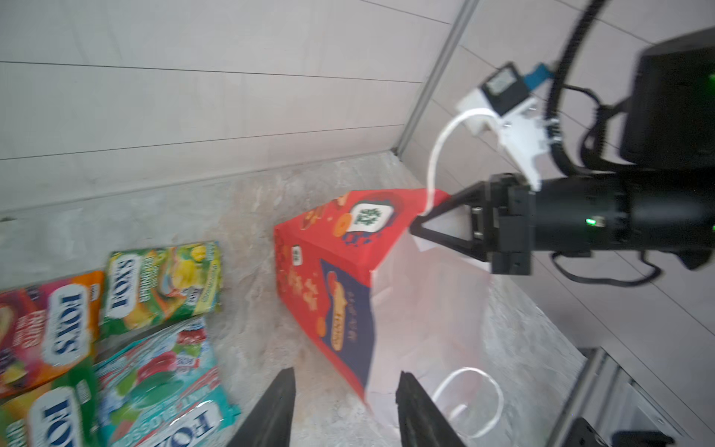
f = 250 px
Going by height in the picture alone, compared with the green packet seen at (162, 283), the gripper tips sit lower.
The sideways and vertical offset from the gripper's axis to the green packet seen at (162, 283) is 257 millimetres to the left and 125 millimetres down.
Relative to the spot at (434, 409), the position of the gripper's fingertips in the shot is higher.
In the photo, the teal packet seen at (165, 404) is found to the left of the gripper.
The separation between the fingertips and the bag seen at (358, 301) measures 105 millimetres.
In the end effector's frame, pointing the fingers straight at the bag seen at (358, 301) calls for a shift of 9 millimetres to the right and 48 millimetres down.
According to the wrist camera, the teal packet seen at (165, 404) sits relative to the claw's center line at 193 millimetres down.
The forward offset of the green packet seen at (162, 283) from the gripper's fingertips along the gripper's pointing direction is 220 millimetres.
